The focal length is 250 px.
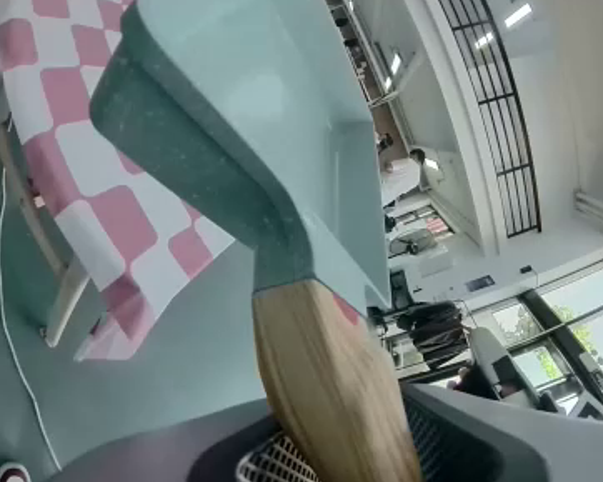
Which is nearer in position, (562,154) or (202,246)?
(202,246)

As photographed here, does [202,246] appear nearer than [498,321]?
Yes

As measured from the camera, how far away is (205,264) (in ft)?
1.30

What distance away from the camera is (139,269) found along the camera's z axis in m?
0.29

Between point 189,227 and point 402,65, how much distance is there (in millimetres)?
6283

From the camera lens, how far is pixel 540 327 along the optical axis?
7.695 feet

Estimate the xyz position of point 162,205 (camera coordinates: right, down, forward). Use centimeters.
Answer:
(-19.8, -5.1, 35.4)

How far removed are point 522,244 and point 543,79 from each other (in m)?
3.11

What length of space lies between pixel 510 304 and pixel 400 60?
17.658ft

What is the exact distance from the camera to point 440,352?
2.69m

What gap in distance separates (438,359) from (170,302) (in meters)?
3.42

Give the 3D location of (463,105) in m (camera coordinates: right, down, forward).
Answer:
(2.361, -2.188, 3.135)

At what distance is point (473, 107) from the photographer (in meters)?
3.06

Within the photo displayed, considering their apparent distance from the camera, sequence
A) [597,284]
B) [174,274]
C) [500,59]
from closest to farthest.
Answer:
1. [174,274]
2. [597,284]
3. [500,59]

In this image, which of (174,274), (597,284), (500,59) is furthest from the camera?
(500,59)

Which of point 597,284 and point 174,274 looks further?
point 597,284

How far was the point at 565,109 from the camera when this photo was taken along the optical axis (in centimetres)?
271.9

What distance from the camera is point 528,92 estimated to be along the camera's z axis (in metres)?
2.89

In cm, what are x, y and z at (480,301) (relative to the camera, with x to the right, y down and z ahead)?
(278.5, 92.4, 320.8)

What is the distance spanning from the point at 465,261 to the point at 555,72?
4007mm

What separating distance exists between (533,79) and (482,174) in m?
2.07

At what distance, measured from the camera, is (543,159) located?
10.366 feet

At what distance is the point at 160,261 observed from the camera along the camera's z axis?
322mm
